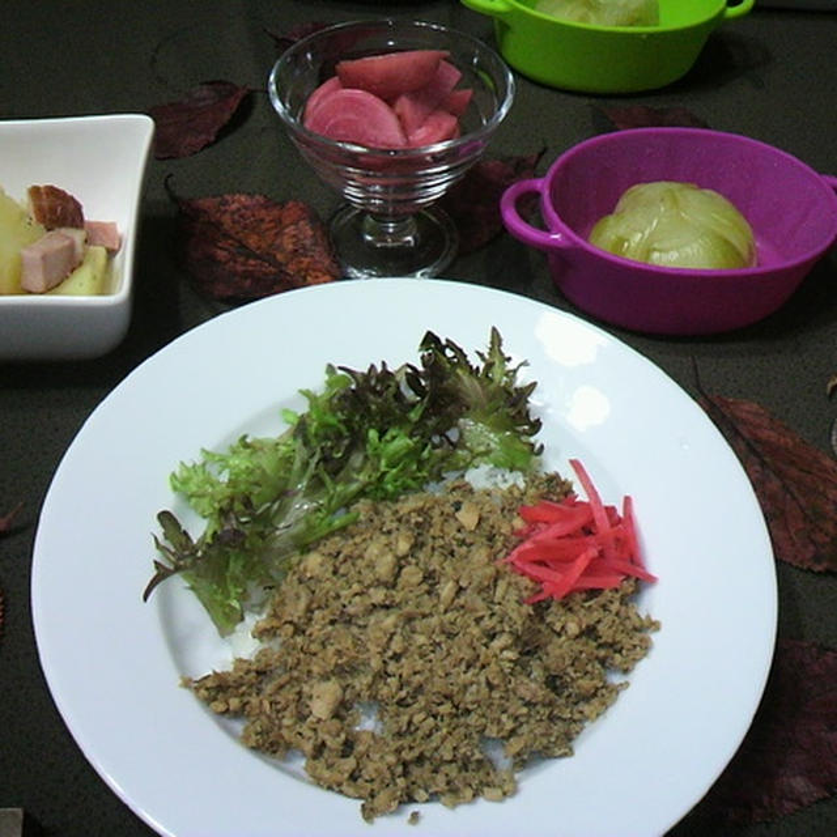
Prompt: Let me know the depth of the pickled red turnip slice located at x=391, y=72. Spell it out.
Response: twenty-one inches

Prompt: How much more remote from the camera is the spot at pixel x=661, y=242 than the minced meat mixture located at x=427, y=657? Spell it out.
Response: four inches

Prompt: What's the straight distance from the pickled red turnip slice located at x=391, y=72 over to the minced meat mixture located at x=427, y=657? Spell it out.
Response: nine inches

Prompt: I need to know if the dried red autumn leaf located at x=784, y=742 is closer than 20 inches to the camera. Reply YES or NO.
Response: YES

